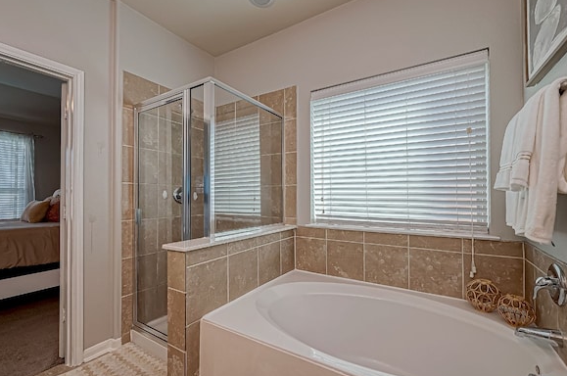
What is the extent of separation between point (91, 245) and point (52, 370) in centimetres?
80

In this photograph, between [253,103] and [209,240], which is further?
[253,103]

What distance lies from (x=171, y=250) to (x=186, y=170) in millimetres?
571

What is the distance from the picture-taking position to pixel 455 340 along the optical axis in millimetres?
1378

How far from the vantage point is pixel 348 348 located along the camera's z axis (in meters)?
1.62

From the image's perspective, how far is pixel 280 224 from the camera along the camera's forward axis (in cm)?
219

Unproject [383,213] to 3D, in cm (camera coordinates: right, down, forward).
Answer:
(69, 18, 184)

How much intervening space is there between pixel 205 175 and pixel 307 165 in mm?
866

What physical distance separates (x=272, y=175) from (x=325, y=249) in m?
0.73

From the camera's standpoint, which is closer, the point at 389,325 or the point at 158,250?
the point at 389,325

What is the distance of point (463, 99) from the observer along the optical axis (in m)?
1.60

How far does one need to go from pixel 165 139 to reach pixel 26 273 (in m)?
2.34

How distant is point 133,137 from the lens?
204cm

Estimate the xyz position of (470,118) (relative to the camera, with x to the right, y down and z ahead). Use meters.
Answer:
(1.10, -0.41, 1.57)

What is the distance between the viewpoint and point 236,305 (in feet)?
4.81

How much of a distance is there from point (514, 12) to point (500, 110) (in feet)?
1.74

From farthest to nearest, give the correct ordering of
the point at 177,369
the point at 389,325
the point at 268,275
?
the point at 268,275, the point at 389,325, the point at 177,369

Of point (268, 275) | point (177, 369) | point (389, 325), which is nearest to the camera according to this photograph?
point (177, 369)

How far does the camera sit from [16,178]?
14.1 ft

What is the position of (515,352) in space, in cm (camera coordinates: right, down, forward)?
(101, 71, 117)

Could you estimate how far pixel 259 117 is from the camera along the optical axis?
212 centimetres

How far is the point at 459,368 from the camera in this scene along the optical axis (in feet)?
4.36

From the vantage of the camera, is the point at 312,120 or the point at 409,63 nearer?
the point at 409,63
